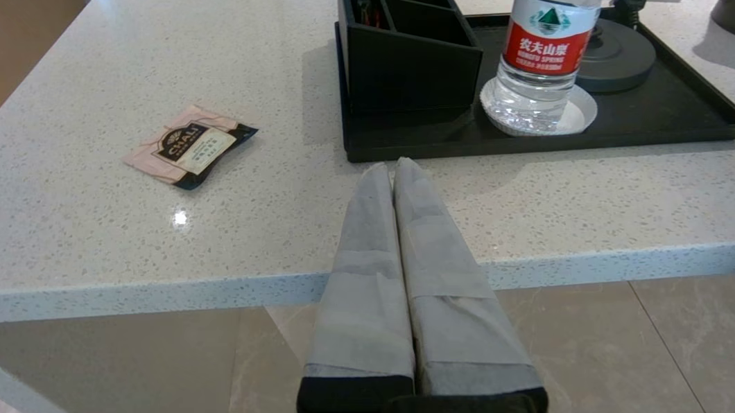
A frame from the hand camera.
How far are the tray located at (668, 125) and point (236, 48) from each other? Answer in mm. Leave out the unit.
460
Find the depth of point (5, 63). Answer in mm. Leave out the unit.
1847
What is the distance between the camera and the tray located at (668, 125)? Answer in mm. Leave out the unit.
421
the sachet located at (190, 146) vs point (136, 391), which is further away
point (136, 391)
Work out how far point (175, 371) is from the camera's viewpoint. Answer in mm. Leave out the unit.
759
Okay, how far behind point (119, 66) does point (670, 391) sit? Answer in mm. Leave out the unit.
595
